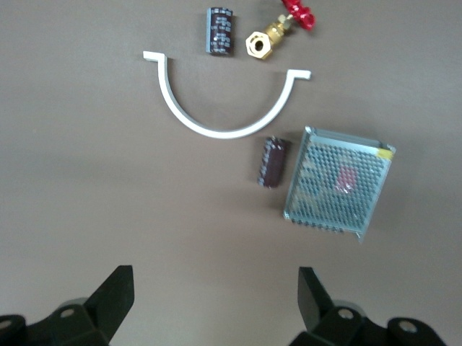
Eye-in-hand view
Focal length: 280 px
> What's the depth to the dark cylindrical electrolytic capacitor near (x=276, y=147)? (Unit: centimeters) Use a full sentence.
Measured from the camera, the dark cylindrical electrolytic capacitor near (x=276, y=147) is 35.2 cm away.
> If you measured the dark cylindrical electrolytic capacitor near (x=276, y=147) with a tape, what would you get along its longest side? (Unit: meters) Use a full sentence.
The real-world length of the dark cylindrical electrolytic capacitor near (x=276, y=147) comes to approximately 0.064 m.
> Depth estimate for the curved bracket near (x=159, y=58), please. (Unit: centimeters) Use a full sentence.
The curved bracket near (x=159, y=58) appears at a camera distance of 32.8 cm.
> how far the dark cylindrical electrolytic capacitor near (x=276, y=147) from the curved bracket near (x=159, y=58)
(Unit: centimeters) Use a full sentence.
The distance separating the dark cylindrical electrolytic capacitor near (x=276, y=147) and the curved bracket near (x=159, y=58) is roughly 17.7 cm.
